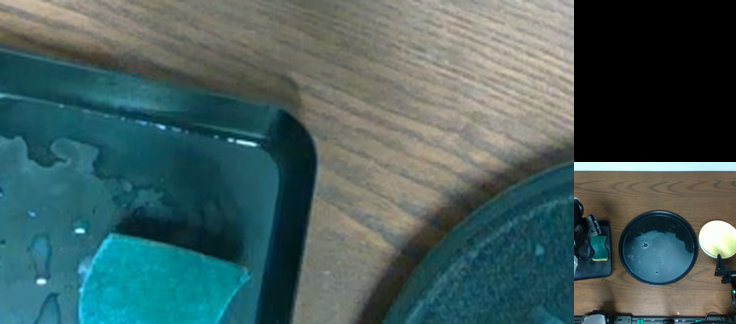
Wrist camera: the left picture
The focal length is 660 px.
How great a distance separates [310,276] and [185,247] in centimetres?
6.3

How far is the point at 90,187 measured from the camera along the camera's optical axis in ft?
1.023

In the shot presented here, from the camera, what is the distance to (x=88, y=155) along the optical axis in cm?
31.5

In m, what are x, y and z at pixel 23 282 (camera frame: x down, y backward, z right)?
(0.057, -0.296, -0.125)

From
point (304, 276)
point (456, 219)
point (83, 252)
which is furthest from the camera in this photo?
point (456, 219)

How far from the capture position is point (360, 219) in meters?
0.336

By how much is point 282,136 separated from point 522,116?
0.136 m

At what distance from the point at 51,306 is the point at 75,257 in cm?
2.5

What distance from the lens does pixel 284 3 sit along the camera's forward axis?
35.5 centimetres

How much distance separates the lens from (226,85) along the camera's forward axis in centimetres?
33.9

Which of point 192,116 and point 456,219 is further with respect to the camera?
point 456,219

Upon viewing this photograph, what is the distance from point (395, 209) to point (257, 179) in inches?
2.82

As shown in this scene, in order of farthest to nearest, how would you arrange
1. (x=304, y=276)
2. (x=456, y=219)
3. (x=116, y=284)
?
(x=456, y=219) → (x=304, y=276) → (x=116, y=284)

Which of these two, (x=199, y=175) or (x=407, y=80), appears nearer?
(x=199, y=175)

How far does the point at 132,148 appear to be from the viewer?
0.320 m

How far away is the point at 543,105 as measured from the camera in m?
0.369

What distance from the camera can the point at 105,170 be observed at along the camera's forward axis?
31.5 centimetres

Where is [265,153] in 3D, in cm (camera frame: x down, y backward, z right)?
(-0.4, -33.1, -1.2)

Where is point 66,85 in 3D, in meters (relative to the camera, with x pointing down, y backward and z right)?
(-0.037, -0.310, -0.108)

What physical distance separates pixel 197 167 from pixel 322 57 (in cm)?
8.9

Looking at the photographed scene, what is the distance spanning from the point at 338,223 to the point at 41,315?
15.1 centimetres

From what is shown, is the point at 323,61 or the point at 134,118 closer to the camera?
the point at 134,118

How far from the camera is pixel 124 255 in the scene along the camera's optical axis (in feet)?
0.918
